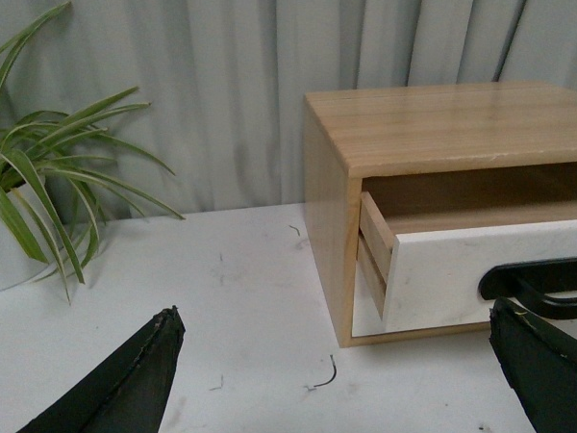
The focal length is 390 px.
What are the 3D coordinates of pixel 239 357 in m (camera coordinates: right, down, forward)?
(-0.050, 0.144, 0.391)

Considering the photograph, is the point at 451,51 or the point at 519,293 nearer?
the point at 519,293

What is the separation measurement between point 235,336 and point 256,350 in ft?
0.104

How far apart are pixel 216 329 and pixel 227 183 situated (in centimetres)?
26.6

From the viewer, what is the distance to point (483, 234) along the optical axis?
23.1cm

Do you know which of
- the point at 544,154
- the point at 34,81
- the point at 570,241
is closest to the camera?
the point at 570,241

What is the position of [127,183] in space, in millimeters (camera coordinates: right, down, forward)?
(-246, -51, 587)

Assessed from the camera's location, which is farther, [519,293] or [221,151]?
[221,151]

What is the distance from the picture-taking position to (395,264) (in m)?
0.234

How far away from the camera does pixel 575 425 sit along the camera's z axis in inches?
2.91

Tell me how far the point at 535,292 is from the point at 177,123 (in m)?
0.490

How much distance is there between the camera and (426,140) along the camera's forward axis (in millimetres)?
336

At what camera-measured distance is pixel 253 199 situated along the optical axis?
2.114 feet

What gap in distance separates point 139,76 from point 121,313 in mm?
309

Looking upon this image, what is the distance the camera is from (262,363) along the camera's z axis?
1.258ft

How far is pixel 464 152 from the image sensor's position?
309mm

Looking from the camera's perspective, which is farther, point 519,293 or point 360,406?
point 360,406

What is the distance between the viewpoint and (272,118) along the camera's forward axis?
1.891ft

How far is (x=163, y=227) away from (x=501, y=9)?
57.5 centimetres

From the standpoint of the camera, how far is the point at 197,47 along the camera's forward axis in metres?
0.506

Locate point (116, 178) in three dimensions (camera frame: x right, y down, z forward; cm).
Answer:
(-25.8, -5.7, 57.7)

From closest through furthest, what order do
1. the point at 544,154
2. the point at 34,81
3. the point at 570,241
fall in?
1. the point at 570,241
2. the point at 544,154
3. the point at 34,81

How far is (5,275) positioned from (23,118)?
207 mm
